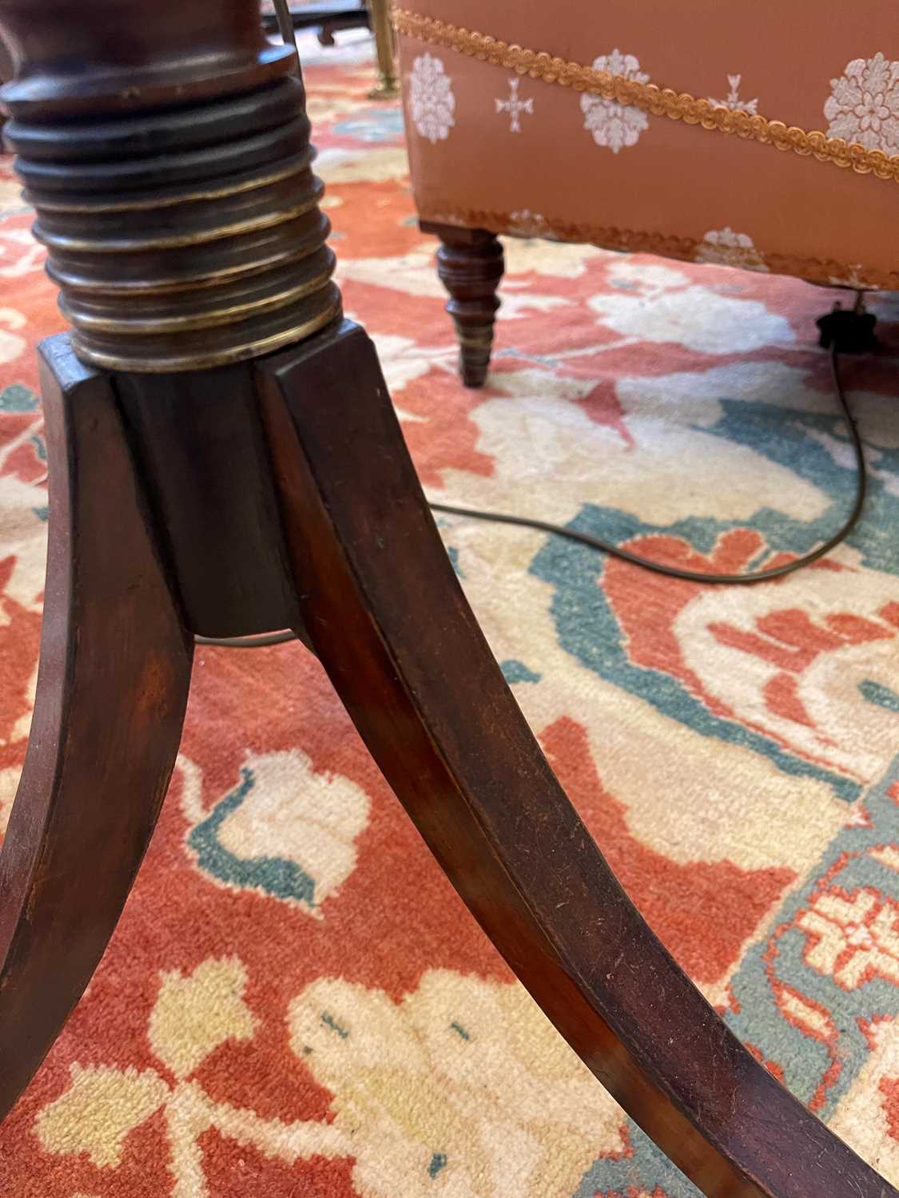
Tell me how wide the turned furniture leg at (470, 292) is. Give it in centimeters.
Close to 4cm.

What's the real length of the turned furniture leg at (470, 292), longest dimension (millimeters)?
Somewhere around 145mm.

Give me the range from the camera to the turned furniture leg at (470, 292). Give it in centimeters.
The depth is 136cm.

